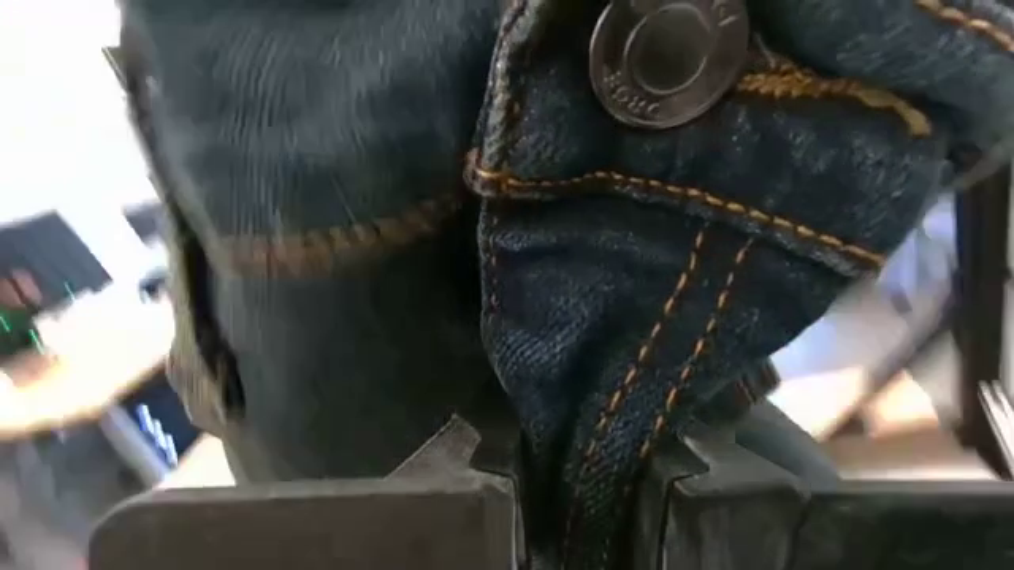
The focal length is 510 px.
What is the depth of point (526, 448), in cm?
6.9
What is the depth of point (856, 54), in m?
0.065
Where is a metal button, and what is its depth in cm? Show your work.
Pixel: (667, 57)
Opposite edges: (590, 64), (742, 64)
Apparent size = 742 − 590 = 152 px
Physical size ≈ 2.1 cm
Distance = focal length × physical size / apparent size = 510 × 2.1 / 152 = 7.0 cm
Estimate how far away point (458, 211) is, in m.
0.086
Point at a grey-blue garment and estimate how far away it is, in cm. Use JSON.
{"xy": [596, 284], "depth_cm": 7.6}
